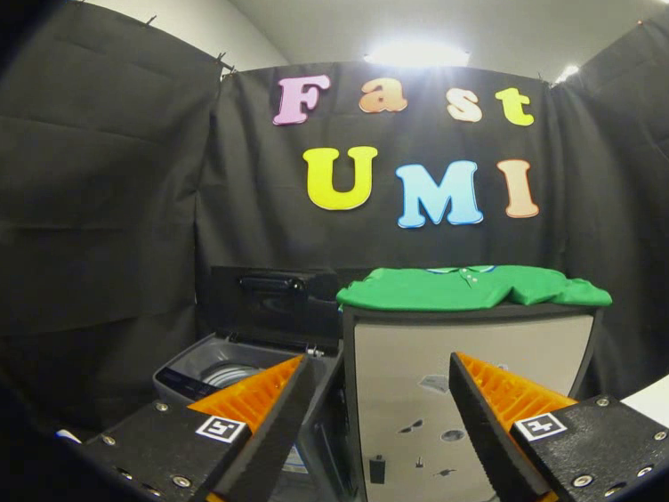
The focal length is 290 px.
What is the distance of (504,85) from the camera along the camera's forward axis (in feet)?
3.42

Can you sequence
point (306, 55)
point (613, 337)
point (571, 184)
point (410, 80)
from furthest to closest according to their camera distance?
point (306, 55)
point (410, 80)
point (571, 184)
point (613, 337)

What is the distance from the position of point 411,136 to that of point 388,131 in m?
0.11

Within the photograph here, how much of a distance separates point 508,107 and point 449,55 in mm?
1627

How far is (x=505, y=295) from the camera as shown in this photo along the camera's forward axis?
13.90 inches

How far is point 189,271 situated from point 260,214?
0.40 m

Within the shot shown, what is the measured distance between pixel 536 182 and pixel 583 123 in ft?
1.38

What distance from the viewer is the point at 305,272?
687 millimetres

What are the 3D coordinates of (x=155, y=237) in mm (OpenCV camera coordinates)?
(-695, -48, 965)

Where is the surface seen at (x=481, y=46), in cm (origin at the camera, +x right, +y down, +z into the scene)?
(126.8, -222.0, 181.4)

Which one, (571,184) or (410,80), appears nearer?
(571,184)

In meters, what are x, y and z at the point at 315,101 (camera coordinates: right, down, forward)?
(-0.122, -0.806, 1.215)

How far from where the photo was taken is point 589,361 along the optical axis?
28.5 cm

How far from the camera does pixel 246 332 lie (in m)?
0.75

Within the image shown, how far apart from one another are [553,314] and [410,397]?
0.25 metres

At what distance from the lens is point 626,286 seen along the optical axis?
0.62 m

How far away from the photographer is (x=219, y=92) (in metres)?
1.22

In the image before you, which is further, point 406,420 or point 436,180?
point 436,180

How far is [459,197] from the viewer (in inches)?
42.56

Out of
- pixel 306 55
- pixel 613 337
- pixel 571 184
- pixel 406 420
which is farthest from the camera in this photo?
pixel 306 55

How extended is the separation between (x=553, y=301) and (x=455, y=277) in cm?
22.1

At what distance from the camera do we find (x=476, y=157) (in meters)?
1.06

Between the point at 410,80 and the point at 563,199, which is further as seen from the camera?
the point at 410,80
